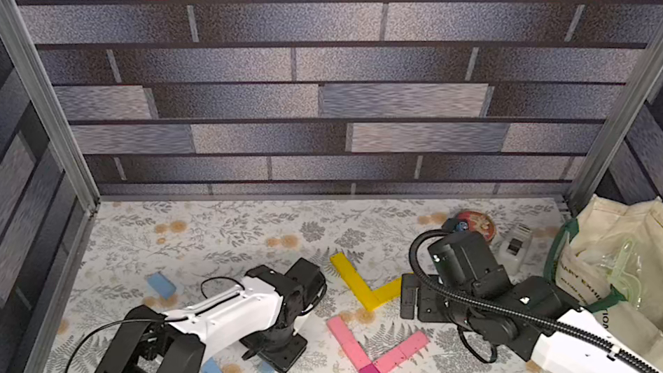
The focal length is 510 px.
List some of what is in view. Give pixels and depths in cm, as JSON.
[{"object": "pink block five", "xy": [342, 332], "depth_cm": 100.2}, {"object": "pink block two", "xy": [391, 360], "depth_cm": 95.9}, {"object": "pink block one", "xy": [411, 346], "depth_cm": 98.3}, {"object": "pink block three", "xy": [355, 350], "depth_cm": 97.2}, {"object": "small white box", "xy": [512, 248], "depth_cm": 108.7}, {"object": "cream tote bag", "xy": [636, 266], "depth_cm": 96.5}]
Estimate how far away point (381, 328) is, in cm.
101.3
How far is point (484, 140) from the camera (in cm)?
115.7
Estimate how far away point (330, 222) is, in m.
1.190
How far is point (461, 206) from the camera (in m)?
1.228
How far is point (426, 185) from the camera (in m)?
1.256
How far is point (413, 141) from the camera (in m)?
1.160
